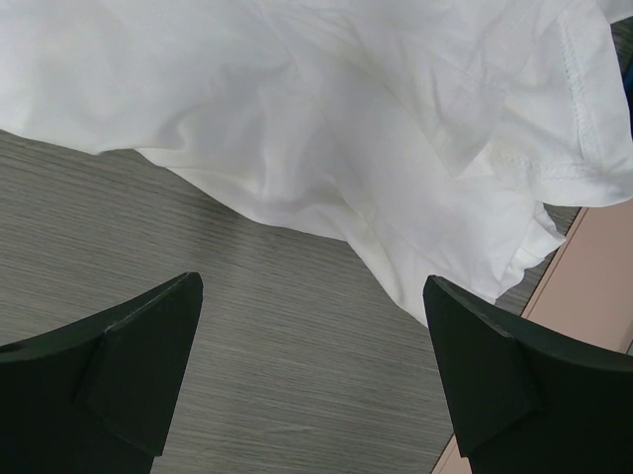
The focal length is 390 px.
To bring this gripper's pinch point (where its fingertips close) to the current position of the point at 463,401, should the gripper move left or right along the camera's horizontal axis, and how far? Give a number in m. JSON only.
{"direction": "right", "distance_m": 0.044}

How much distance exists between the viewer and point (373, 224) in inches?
7.48

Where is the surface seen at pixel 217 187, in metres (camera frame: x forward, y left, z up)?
(0.182, 0.047, 0.023)

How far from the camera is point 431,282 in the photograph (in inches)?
5.59

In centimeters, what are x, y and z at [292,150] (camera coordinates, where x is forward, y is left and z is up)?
(17.6, 1.2, 3.9)

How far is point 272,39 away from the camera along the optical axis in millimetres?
172

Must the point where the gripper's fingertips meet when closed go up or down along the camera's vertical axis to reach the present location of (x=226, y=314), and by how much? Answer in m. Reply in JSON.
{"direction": "down", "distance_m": 0.026}

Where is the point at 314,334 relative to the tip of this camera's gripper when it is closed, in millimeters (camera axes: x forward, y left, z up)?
(81, 0, -40)

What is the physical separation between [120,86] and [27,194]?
72 mm

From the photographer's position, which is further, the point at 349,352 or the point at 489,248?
the point at 349,352

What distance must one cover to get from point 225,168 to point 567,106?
0.535 feet

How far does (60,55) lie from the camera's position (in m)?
0.163

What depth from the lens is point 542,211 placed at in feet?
0.717

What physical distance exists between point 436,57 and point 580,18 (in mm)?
61

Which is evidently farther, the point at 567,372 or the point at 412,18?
the point at 412,18

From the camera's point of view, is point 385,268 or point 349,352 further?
point 349,352

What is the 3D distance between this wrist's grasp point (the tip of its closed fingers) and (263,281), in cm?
7.2

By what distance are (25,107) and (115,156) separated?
0.130 ft

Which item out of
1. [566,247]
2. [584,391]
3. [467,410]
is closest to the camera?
[584,391]

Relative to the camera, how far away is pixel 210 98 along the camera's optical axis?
176 millimetres

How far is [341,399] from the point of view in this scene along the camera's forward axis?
250 millimetres

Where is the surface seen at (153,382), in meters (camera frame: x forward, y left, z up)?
(0.107, 0.046, -0.041)

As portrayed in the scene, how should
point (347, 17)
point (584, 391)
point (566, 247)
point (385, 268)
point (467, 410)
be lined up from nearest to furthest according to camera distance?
point (584, 391) → point (467, 410) → point (347, 17) → point (385, 268) → point (566, 247)

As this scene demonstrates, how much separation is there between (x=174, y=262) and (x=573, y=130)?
0.695 ft

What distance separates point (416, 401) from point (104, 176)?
0.757ft

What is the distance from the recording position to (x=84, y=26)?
6.34 inches

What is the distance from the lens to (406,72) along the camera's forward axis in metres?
0.176
